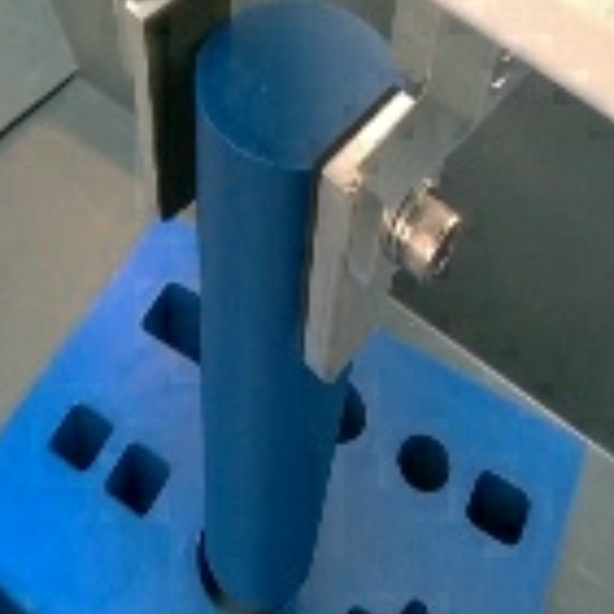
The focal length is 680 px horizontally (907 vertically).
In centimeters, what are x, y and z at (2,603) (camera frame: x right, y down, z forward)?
(-13.1, 9.5, 27.2)

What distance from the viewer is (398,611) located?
26.3cm

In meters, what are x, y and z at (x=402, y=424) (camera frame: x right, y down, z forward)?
(0.042, 0.040, 0.308)

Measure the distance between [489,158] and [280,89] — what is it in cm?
24.7

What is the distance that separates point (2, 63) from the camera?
48.0 centimetres

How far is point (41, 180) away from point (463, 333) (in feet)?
0.941

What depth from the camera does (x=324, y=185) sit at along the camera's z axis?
11.2 cm

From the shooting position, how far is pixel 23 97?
48.8cm

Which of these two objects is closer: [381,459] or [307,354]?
[307,354]

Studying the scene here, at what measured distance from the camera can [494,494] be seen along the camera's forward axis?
303 mm

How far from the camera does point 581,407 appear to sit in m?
0.370

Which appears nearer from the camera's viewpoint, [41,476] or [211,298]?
[211,298]

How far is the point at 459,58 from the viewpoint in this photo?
0.102 meters

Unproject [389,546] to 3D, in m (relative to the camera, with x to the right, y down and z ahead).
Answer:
(0.033, 0.074, 0.277)

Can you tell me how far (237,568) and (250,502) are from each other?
3.2cm

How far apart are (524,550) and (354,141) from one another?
0.677ft

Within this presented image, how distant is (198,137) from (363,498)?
18.5 centimetres

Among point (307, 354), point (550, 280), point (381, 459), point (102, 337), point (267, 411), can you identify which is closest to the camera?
point (307, 354)

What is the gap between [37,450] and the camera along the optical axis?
29.0 cm

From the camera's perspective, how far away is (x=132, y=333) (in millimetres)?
327

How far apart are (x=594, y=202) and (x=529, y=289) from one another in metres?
0.048

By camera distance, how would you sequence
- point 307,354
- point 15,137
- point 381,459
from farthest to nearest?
1. point 15,137
2. point 381,459
3. point 307,354

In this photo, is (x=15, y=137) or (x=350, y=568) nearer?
(x=350, y=568)
